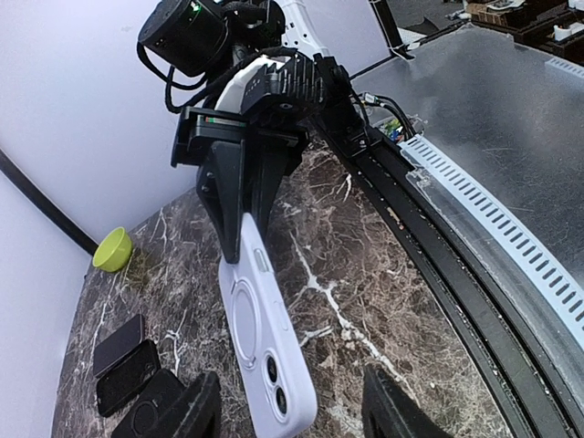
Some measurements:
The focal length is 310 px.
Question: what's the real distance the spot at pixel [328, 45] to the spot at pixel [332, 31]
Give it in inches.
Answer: 1.4 in

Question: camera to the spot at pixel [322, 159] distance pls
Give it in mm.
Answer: 530 mm

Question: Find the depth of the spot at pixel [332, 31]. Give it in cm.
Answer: 63.1 cm

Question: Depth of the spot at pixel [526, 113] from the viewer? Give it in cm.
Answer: 35.3 cm

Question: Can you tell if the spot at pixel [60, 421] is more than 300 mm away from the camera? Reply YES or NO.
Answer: YES

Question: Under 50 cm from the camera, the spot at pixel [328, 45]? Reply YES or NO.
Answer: NO

